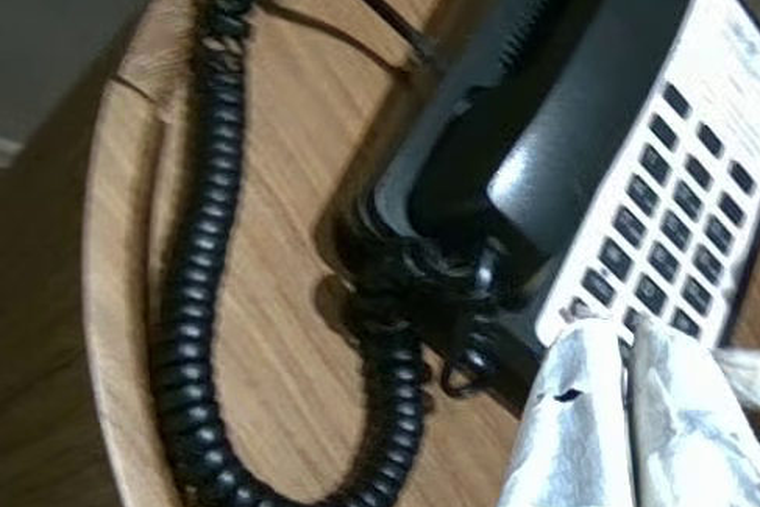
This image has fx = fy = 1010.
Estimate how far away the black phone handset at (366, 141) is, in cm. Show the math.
Real span: about 12.3 cm
Opposite edges: (192, 54), (563, 240)
Span in the image = sqrt((563 - 192)^2 + (240 - 54)^2) = 415 px
Distance from the camera = focal length * real span / span in the image = 1010 * 12.3 / 415 = 29.9 cm
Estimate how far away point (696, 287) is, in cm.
39.2
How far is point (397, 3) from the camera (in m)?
0.361
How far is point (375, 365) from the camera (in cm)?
31.9
